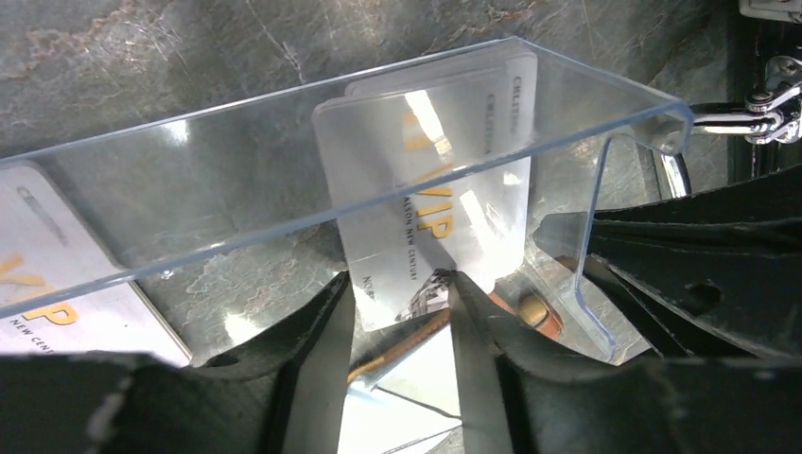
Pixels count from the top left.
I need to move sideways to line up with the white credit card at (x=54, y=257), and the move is ten centimetres left.
